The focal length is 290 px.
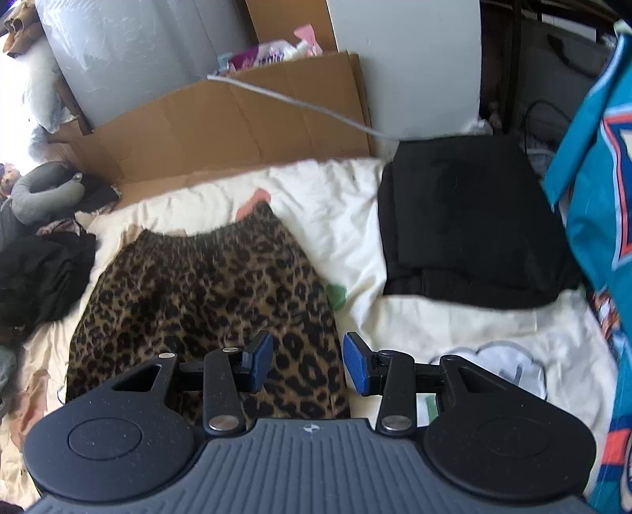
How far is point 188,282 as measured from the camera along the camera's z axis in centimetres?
38.7

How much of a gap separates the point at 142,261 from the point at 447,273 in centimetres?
47.2

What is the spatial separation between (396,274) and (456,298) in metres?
0.07

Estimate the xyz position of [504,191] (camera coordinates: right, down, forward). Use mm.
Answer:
(257, -106, 330)

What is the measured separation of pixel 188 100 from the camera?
1.627ft

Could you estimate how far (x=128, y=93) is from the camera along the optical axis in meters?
0.53

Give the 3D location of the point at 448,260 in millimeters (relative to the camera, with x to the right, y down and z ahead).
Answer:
(146, -9, 300)

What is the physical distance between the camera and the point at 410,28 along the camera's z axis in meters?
0.31

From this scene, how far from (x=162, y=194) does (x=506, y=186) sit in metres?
0.68

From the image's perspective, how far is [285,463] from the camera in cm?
4.5

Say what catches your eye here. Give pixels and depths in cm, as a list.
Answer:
- cream bedsheet (348,206): 42.7 cm

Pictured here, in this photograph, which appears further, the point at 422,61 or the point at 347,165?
the point at 347,165

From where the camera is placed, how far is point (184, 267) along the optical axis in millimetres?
412

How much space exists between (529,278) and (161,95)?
77.3 centimetres

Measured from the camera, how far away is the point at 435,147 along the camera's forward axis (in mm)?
405

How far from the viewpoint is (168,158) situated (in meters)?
0.64

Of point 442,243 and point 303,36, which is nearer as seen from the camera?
point 442,243

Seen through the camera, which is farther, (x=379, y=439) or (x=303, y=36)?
(x=303, y=36)
